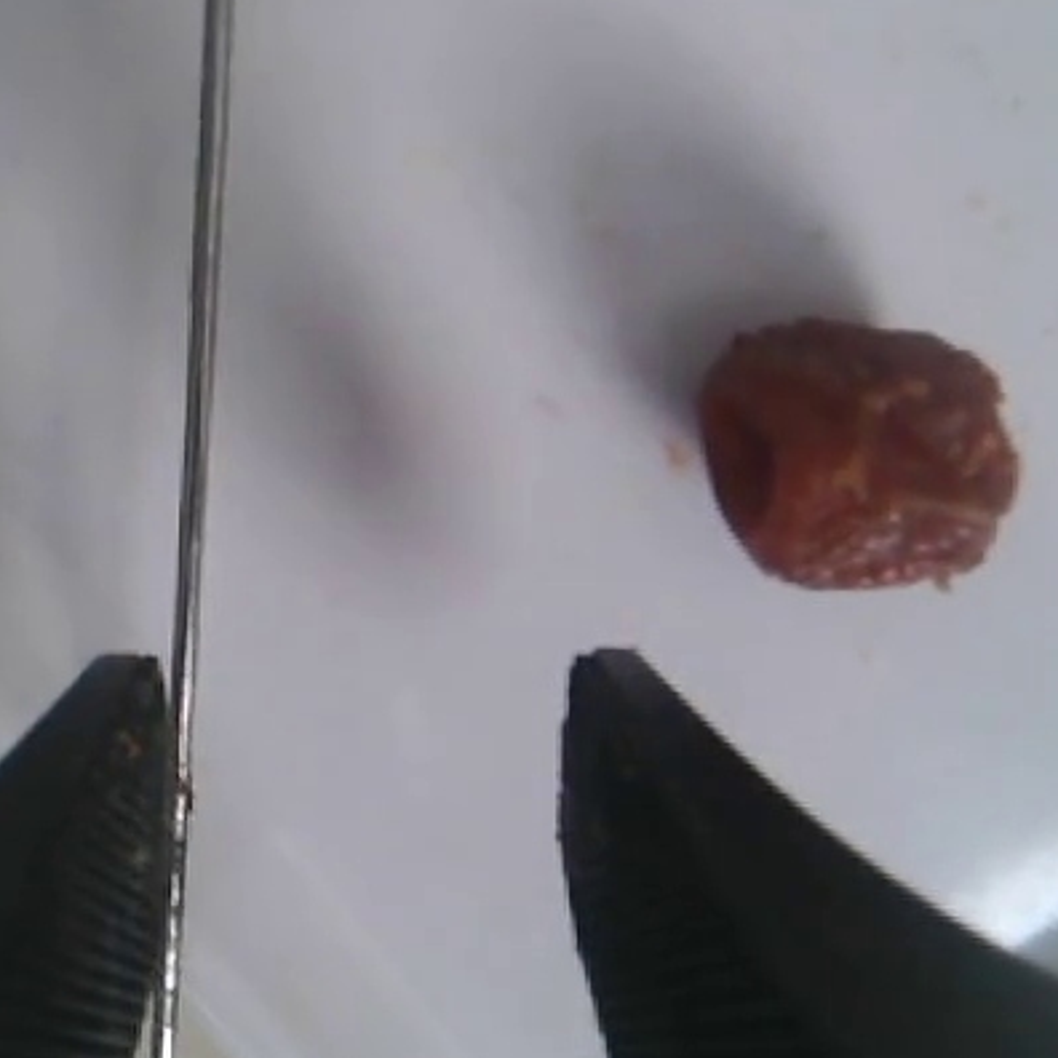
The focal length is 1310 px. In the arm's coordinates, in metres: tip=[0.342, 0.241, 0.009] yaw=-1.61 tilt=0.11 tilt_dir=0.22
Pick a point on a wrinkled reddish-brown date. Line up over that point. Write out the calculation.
Wrinkled reddish-brown date: pixel (861, 460)
Where the gripper would land: (373, 650)
Offset right in the image ≈ 0.040 m
Offset up in the image ≈ 0.031 m
Image right, in the arm's axes = (cos(yaw), sin(yaw)) = (cos(-1.61), sin(-1.61)) = (-0.039, -0.999)
Image up, in the arm's axes = (-sin(yaw), cos(yaw)) = (0.999, -0.039)
Move = offset right * image right + offset up * image up = 0.040 * (-0.039, -0.999) + 0.031 * (0.999, -0.039) = (0.029, -0.041) m
Target = tip + move = (0.342, 0.241) + (0.029, -0.041) = (0.371, 0.200) m
Distance to move = sqrt(0.029^2 + (-0.041)^2) = 0.050 m
Lined up to begin with (within 0.02 m)? 0.050 >= 0.02, so no
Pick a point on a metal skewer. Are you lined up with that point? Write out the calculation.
Metal skewer: pixel (196, 335)
Where the gripper would land: (373, 650)
Offset right in the image ≈ -0.019 m
Offset up in the image ≈ 0.034 m
Image right, in the arm's axes = (cos(yaw), sin(yaw)) = (cos(-1.61), sin(-1.61)) = (-0.039, -0.999)
Image up, in the arm's axes = (-sin(yaw), cos(yaw)) = (0.999, -0.039)
Move = offset right * image right + offset up * image up = -0.019 * (-0.039, -0.999) + 0.034 * (0.999, -0.039) = (0.035, 0.018) m
Target = tip + move = (0.342, 0.241) + (0.035, 0.018) = (0.377, 0.259) m
Distance to move = sqrt(0.035^2 + 0.018^2) = 0.039 m
Lined up (within 0.02 m)? 0.039 >= 0.02, so no
